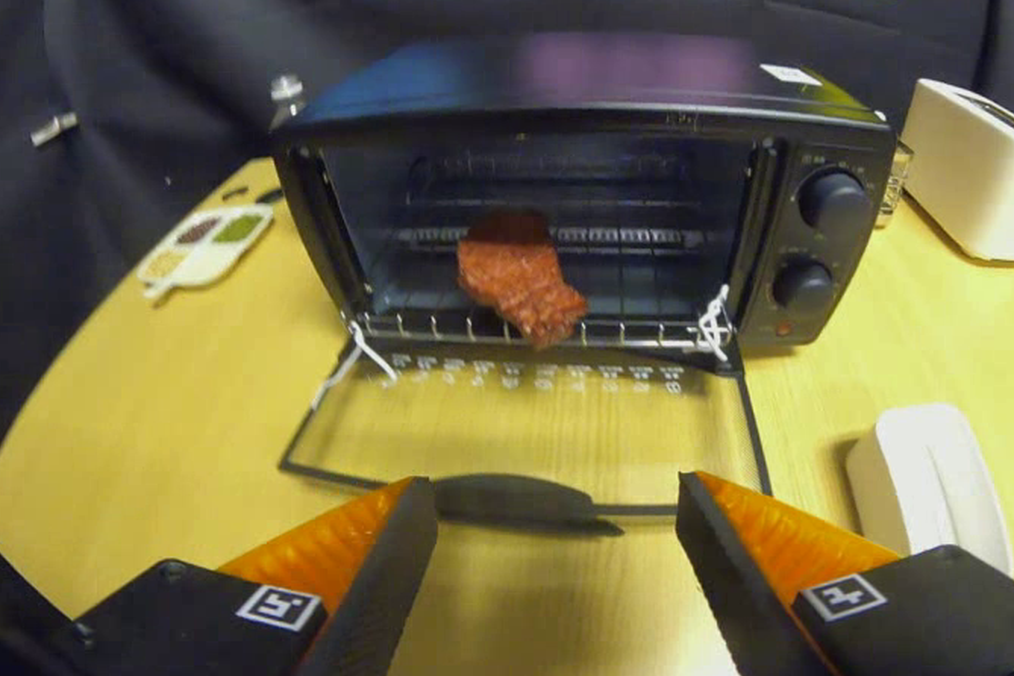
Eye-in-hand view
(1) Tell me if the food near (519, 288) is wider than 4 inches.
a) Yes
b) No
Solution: b)
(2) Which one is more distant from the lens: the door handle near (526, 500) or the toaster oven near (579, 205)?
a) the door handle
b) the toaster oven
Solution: b)
